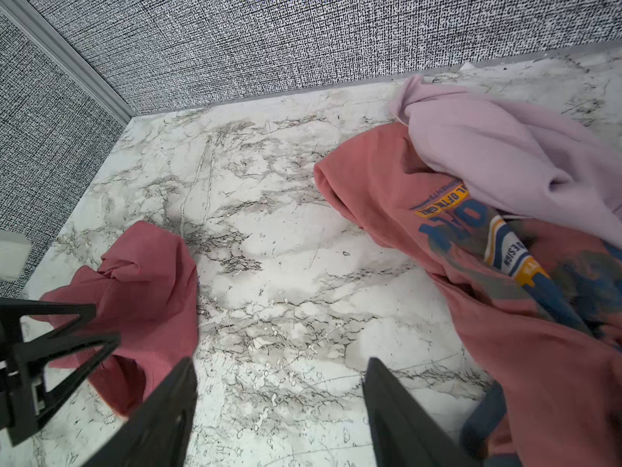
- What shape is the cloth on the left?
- An irregular, crumpled heap.
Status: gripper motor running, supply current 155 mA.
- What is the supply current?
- 155 mA
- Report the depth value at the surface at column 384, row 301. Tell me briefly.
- Roughly 28.8 cm.
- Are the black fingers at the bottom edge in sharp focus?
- No, they look blurry.
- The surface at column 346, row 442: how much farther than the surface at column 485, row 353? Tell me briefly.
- Close to 5.2 cm.
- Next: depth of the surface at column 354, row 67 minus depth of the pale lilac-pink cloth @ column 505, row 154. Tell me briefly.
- Just about 25.1 cm.
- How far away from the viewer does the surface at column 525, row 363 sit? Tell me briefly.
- Roughly 16.9 cm.
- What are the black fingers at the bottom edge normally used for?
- They are used to grip and pick up objects.
